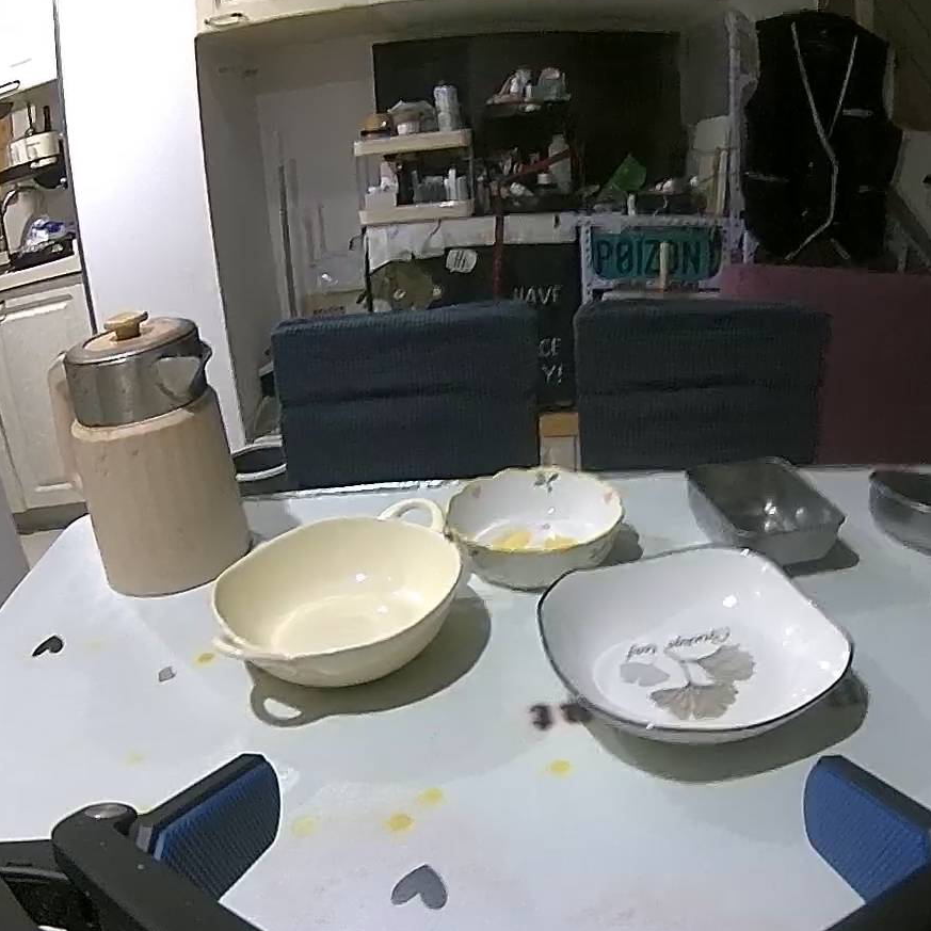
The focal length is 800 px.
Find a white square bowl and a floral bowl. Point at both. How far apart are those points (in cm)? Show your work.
White square bowl: pixel (694, 643), depth ≈ 54.6 cm
Floral bowl: pixel (529, 527), depth ≈ 69.6 cm
Gap across the image ≈ 14.7 cm
Depth gap = 69.6 − 54.6 = 15.0 cm
Total distance = √(gap across the image² + depth gap²) = √(14.7² + 15.0²) = 21.0 cm
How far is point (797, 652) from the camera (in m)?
0.52
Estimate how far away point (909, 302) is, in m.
1.93
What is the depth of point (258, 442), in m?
2.25
